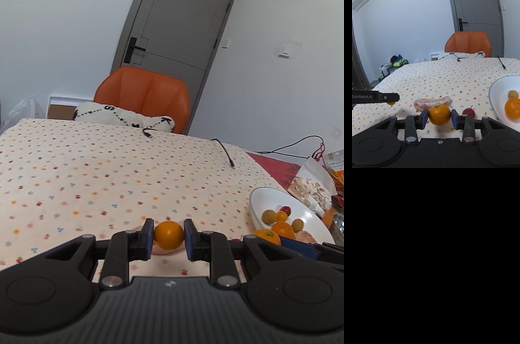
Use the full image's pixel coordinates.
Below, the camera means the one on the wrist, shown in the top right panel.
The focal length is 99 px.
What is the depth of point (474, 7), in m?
1.179
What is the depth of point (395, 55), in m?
1.904
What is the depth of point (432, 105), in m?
0.207
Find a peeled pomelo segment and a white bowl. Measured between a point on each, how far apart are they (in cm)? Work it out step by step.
Peeled pomelo segment: pixel (431, 102), depth ≈ 21.1 cm
White bowl: pixel (502, 84), depth ≈ 21.0 cm
Difference across the image ≈ 17.6 cm
Depth difference = 21.1 - 21.0 = 0.1 cm
Straight-line distance = √(difference across the image² + depth difference²) = √(17.6² + 0.1²) = 17.6 cm
